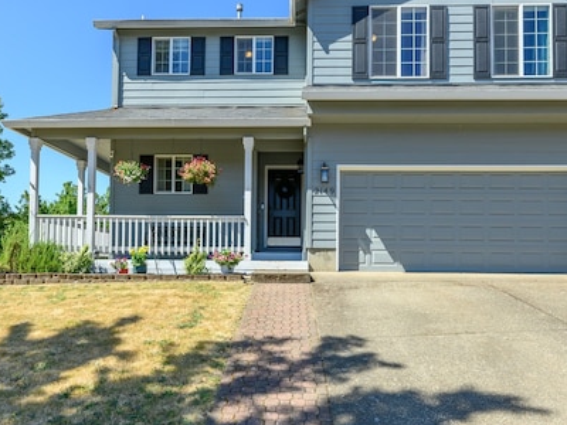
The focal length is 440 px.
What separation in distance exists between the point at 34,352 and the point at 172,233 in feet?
17.8

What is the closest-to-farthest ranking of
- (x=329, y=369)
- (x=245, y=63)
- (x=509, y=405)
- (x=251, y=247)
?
(x=509, y=405) < (x=329, y=369) < (x=251, y=247) < (x=245, y=63)

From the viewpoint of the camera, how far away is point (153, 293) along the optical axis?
7.01 m

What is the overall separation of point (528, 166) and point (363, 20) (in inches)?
185

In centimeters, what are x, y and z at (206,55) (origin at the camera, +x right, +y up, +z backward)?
(-194, 407, -1159)

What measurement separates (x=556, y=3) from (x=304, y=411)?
975cm

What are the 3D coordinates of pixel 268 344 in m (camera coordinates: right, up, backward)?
(-0.13, -1.37, -4.62)

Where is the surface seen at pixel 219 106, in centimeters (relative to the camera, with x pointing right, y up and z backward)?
(-157, 268, -1126)

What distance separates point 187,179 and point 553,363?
791 centimetres

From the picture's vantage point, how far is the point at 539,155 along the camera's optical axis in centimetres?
841

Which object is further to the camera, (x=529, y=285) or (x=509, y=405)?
(x=529, y=285)

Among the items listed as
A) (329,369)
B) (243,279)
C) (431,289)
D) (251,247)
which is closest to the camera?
(329,369)

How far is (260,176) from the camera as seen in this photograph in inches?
450

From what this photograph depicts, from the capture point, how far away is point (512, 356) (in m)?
3.93

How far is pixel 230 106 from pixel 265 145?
1.30 meters

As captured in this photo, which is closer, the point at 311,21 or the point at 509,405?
the point at 509,405

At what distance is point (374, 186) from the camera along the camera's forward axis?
9097 millimetres

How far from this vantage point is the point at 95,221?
9724 millimetres

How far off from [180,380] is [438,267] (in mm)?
6483

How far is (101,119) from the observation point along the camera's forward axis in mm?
9597

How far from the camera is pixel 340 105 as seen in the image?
28.5 feet

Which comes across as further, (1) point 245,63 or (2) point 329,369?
(1) point 245,63

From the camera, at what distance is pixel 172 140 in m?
11.6
